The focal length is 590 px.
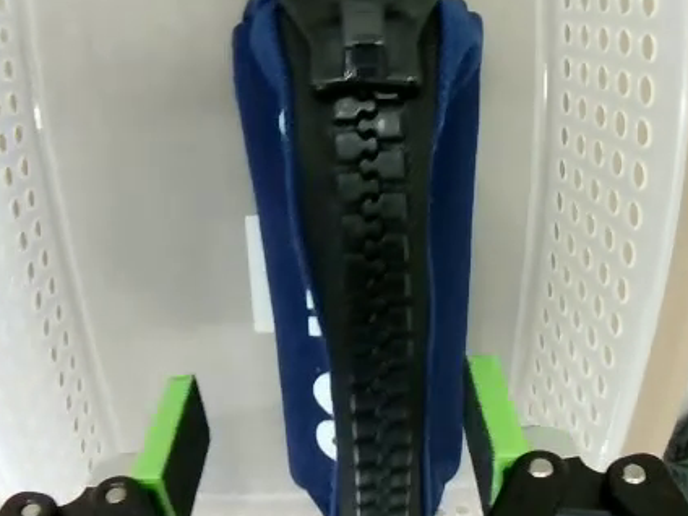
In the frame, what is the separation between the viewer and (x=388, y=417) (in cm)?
13.7

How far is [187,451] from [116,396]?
0.142 metres

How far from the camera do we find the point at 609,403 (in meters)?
0.179

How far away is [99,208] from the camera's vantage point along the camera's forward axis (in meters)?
0.208

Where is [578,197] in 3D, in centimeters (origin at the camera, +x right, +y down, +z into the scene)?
(8.1, -2.0, 19.2)

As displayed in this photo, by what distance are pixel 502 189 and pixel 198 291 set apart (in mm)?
123

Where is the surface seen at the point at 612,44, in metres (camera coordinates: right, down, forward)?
(0.082, -0.062, 0.156)

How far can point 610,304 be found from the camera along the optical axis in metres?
0.178

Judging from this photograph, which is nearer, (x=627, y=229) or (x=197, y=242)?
(x=627, y=229)

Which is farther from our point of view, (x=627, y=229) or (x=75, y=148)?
(x=75, y=148)

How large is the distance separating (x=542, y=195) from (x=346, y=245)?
0.412ft

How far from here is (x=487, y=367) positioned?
139 mm

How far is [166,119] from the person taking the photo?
0.196 metres

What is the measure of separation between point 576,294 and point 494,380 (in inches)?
3.27

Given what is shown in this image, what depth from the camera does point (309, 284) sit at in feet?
0.408

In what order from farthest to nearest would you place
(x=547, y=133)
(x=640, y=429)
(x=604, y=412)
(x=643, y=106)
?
(x=640, y=429), (x=547, y=133), (x=604, y=412), (x=643, y=106)

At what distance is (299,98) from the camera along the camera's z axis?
11.4 centimetres

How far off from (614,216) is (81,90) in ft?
0.605

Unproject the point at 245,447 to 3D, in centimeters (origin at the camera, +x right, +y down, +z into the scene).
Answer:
(-4.4, 8.8, 25.9)

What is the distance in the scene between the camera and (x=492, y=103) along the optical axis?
202mm

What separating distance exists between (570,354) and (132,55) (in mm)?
191

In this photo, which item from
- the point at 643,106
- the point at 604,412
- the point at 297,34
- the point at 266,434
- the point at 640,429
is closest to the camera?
the point at 297,34

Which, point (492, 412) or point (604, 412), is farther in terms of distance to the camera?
point (604, 412)
